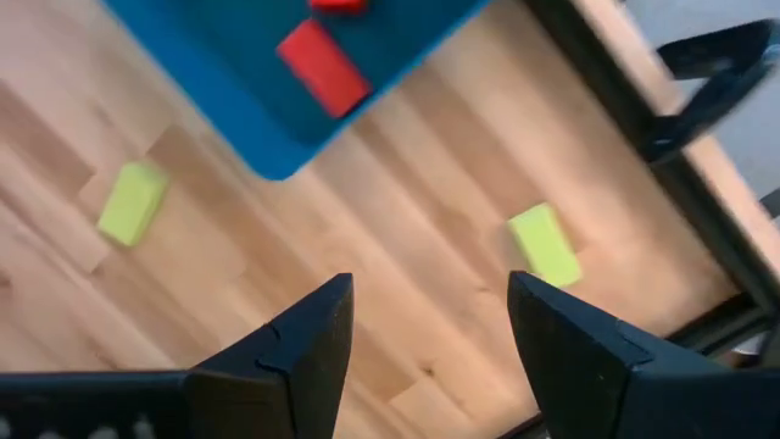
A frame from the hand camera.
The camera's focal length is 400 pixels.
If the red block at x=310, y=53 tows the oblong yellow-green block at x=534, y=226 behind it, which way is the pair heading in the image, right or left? left
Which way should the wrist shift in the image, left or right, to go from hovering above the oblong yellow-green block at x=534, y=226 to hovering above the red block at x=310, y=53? left
